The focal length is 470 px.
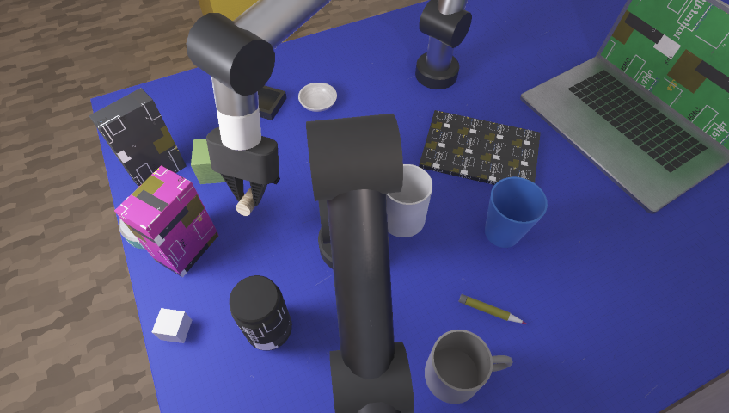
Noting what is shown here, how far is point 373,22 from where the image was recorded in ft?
3.742

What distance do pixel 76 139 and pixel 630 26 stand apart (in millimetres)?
1776

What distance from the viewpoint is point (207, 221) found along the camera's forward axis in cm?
76.7

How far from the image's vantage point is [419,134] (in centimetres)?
94.7

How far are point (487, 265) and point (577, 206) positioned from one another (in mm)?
217

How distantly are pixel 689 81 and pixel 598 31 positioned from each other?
28.4 cm

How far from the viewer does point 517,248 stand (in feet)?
2.652

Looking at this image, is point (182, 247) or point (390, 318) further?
point (182, 247)

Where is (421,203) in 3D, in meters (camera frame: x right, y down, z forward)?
(0.090, -0.005, 0.739)

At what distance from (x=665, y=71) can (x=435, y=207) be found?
55.7cm

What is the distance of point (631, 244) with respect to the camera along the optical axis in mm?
813

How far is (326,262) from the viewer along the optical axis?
0.781 metres

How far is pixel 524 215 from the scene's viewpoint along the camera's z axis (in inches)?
31.47

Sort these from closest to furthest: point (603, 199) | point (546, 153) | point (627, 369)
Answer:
point (627, 369)
point (603, 199)
point (546, 153)

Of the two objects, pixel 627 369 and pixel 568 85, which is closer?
pixel 627 369

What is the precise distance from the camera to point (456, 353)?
0.707 metres

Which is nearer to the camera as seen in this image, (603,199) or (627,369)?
(627,369)

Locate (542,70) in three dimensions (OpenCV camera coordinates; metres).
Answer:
(0.396, -0.302, 1.051)

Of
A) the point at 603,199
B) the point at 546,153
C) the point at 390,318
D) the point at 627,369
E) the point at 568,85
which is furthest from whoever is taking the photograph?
the point at 568,85

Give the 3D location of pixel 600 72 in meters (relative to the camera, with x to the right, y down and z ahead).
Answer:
(0.516, -0.292, 1.030)

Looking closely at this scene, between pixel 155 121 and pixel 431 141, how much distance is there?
50.0 centimetres

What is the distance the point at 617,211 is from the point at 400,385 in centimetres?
56.4

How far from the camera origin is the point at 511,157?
2.965ft
